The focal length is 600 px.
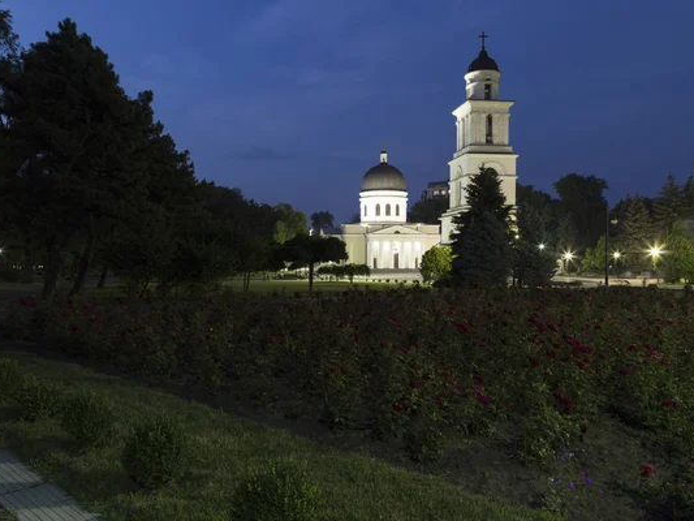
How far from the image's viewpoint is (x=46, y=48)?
24.6 metres

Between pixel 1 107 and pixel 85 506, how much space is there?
23857 millimetres

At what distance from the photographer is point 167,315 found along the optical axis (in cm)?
1438

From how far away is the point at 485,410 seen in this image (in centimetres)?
752

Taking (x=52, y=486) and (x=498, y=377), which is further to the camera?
(x=498, y=377)

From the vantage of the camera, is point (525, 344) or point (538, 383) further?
point (525, 344)

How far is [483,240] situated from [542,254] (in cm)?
383

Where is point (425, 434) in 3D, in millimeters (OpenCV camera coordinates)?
(840, 1874, 6540)

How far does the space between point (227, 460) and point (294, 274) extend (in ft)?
208

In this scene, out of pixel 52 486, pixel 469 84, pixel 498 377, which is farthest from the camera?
pixel 469 84

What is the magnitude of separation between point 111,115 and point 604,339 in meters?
21.7

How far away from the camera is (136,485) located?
18.5 ft

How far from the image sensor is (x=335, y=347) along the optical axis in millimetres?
10498

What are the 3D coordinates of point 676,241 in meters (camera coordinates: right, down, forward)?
(28.78, -1.65, 53.55)

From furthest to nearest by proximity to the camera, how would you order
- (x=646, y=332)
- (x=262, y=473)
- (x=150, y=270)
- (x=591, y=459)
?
(x=150, y=270) → (x=646, y=332) → (x=591, y=459) → (x=262, y=473)

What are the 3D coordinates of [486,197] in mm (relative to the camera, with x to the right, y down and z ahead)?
(8908, -4041, 38932)

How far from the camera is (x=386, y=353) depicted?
8.89 m

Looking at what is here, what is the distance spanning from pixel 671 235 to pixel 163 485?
64.0 m

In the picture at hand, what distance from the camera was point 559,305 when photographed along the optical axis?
52.4 feet

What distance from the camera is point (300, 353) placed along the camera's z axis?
33.8 feet

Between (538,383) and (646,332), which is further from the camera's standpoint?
(646,332)

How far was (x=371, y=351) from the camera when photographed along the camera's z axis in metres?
10.9

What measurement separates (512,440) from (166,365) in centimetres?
627
